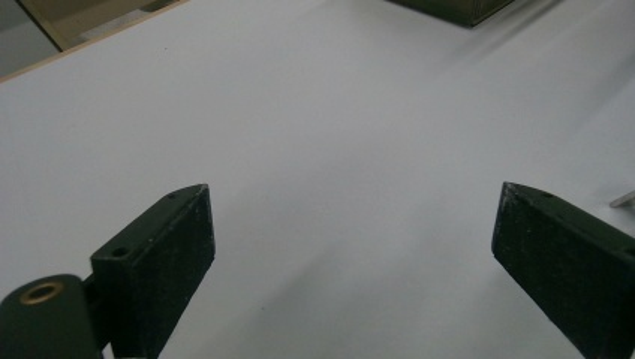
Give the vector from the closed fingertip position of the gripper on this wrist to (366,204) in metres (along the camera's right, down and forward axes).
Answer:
(0.013, 0.004, 0.038)

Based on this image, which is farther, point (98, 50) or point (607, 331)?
point (98, 50)

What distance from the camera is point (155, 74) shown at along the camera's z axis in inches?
10.22

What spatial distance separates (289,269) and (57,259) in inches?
4.76

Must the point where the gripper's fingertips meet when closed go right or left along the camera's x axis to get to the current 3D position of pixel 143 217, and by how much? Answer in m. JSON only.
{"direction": "left", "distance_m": 0.050}

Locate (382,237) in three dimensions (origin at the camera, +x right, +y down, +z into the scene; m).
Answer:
(0.028, 0.025, 0.139)

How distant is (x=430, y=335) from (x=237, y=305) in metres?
0.074

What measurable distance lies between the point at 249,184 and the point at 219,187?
0.054 ft

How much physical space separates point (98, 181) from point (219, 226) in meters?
0.093

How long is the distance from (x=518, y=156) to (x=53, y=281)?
0.175 m

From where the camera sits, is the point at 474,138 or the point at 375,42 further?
the point at 375,42

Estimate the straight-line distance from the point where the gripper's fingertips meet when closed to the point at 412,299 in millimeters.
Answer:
46

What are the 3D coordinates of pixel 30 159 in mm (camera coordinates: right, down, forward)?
(-194, -14, 218)

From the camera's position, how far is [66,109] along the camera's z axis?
0.816 feet

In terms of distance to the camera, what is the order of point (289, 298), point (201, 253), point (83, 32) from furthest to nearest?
point (83, 32) > point (289, 298) > point (201, 253)

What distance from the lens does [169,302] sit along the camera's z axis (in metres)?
0.073

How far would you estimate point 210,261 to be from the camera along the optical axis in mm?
94

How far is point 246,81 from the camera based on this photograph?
0.757 feet

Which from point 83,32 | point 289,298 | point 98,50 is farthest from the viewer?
point 83,32

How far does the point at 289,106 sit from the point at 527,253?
0.156 metres

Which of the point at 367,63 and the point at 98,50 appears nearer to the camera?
the point at 367,63

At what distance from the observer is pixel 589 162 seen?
145 millimetres

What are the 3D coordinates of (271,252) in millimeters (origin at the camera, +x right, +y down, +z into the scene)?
(-20, 32, 144)

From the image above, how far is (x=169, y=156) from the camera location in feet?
0.640

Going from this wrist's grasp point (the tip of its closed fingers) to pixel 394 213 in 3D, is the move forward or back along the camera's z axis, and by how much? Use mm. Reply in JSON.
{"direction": "forward", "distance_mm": 32}

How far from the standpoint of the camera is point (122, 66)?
27.8 centimetres

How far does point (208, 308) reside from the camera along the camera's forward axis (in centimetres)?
13.2
